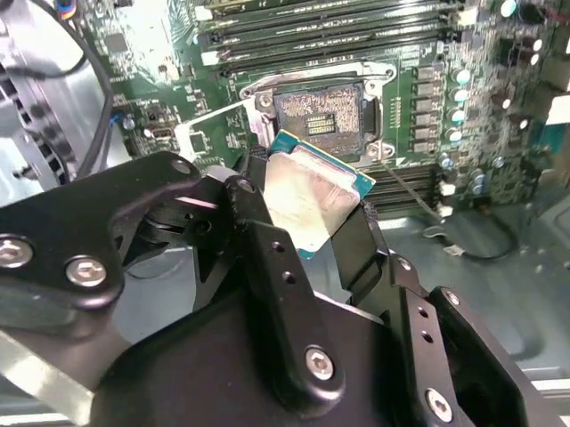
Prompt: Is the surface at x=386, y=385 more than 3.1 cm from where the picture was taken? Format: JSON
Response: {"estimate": true}

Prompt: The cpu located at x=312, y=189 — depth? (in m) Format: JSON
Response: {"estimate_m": 0.142}

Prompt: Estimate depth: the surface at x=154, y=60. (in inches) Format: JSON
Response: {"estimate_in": 8.9}

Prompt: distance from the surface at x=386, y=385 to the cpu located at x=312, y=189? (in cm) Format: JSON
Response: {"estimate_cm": 8.3}

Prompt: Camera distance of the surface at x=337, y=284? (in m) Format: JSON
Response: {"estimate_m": 0.248}

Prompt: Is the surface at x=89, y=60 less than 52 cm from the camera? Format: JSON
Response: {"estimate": true}

